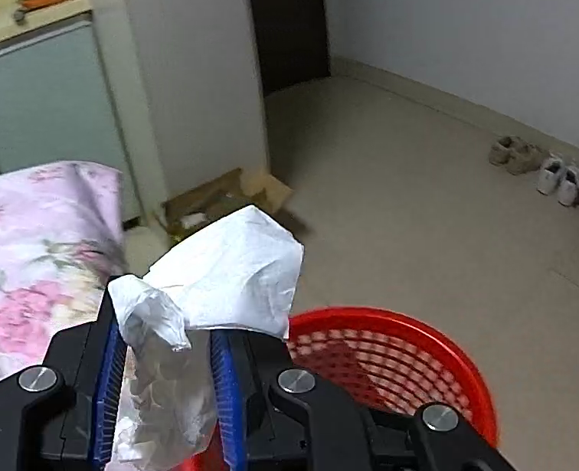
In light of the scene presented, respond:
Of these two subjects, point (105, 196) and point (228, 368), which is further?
point (105, 196)

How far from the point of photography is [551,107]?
162.8cm

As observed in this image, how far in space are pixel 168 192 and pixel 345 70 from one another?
5.209 feet

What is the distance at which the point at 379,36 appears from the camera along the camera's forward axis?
84.94 inches

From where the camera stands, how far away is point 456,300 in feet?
4.012

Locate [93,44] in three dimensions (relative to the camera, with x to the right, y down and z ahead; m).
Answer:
(-0.514, -0.515, 1.112)

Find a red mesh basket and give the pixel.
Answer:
[425, 349]

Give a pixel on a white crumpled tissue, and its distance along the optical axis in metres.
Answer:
(210,311), 0.098 metres

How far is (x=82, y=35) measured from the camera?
108.0cm

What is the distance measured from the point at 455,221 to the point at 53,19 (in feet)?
4.364

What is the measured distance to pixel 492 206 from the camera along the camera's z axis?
1512 mm

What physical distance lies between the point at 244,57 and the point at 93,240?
33.19 inches

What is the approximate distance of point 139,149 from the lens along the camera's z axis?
4.025 feet

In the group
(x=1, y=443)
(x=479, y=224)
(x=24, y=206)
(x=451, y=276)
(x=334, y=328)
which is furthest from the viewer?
(x=479, y=224)

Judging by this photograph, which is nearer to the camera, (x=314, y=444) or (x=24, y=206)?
(x=314, y=444)

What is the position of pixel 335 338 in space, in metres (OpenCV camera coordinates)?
(0.039, 0.080, 0.366)

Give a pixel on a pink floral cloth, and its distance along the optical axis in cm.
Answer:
[27,273], 37.6 cm

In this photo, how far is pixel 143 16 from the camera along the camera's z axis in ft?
3.004

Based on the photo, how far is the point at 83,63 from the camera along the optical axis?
3.681 feet

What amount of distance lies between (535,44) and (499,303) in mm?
1021
